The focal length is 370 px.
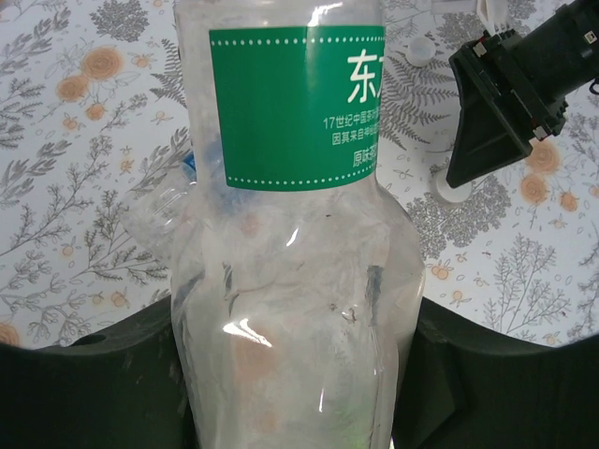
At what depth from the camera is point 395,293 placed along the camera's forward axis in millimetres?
83

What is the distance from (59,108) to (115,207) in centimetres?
12.6

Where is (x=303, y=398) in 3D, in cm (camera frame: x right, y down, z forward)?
(0.2, 3.7, 7.8)

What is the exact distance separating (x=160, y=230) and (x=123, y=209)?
43 millimetres

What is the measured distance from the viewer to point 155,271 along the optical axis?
1.111ft

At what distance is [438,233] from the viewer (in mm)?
365

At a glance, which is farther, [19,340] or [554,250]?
[554,250]

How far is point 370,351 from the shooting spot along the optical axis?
0.263ft

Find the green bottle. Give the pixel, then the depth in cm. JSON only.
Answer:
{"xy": [281, 140], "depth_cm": 6.4}

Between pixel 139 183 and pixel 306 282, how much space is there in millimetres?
327

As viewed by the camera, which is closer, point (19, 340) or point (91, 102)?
point (19, 340)

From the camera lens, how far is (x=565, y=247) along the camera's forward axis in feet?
1.213

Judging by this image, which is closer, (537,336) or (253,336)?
(253,336)

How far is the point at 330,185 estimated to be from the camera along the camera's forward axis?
0.227 feet

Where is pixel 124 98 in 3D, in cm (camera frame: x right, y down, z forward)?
(-18.0, -13.3, 38.2)

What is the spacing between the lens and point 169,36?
0.405 meters

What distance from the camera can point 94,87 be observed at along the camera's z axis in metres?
0.383
